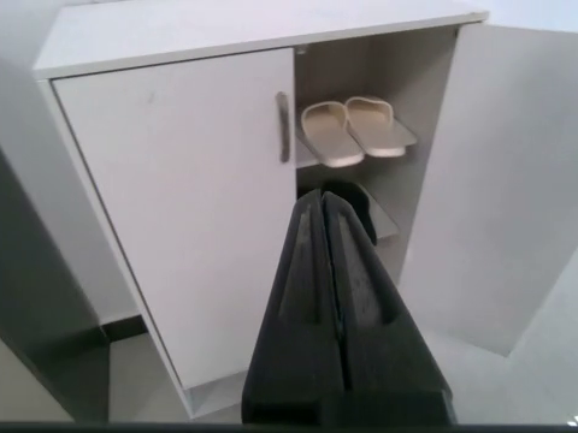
What's the z-distance of pixel (293, 171) from the camera? Measure in mm. Just the number.
Answer:
559
how far away is pixel (459, 270) from the camera in this shot
Measure in mm. Just the number.
Answer:
748
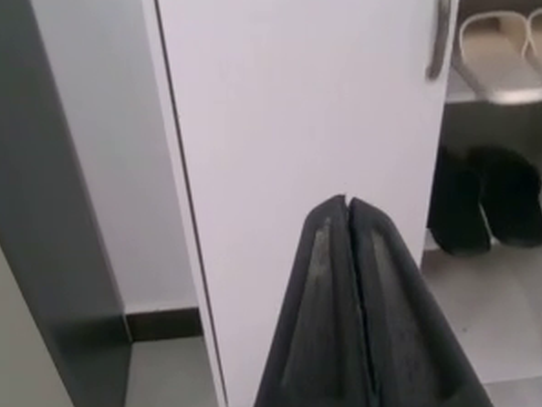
What's the z-distance of pixel (97, 223) from the camera? Measure in mm. Just the number.
Answer:
996
how far away is pixel (55, 2) from the camera in this shot
Measure in mm. Just the number.
Answer:
785
